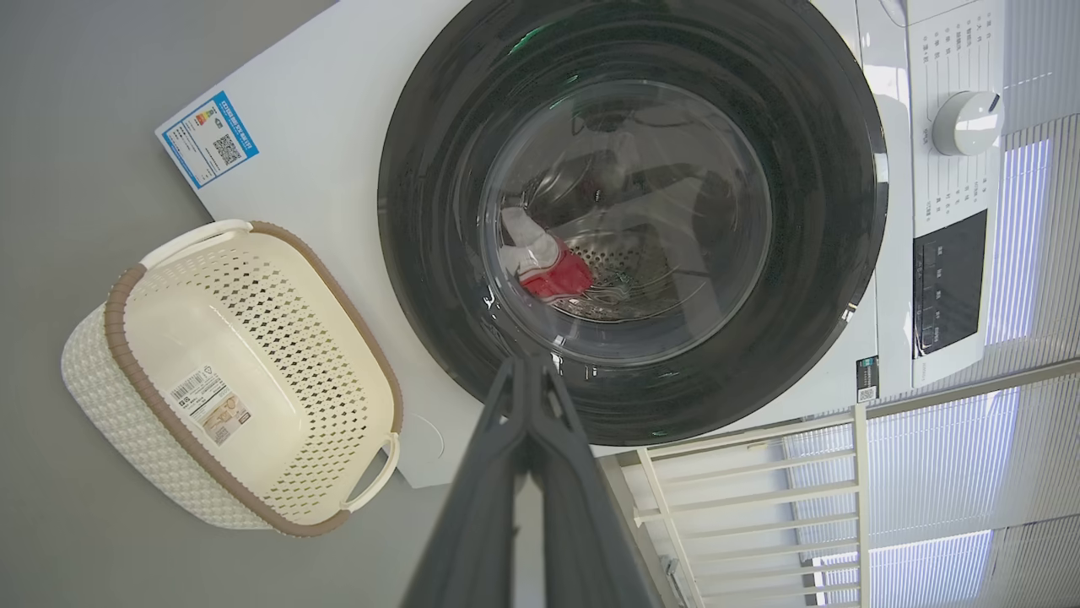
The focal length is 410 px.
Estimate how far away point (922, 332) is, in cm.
41.6
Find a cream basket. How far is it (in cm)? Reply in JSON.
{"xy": [230, 381], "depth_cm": 45.5}
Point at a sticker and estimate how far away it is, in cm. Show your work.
Position in the image: (212, 146)
Edges: (191, 111), (226, 170)
Span in pixels = √((226 - 191)² + (170 - 111)²) = 69 px
Physical span ≈ 6.5 cm
Distance from the camera = focal length · physical span / span in pixels = 410 · 6.5 / 69 = 38.6 cm
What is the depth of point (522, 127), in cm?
37.0
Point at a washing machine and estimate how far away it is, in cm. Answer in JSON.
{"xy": [654, 192], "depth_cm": 41.8}
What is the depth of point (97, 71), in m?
0.40
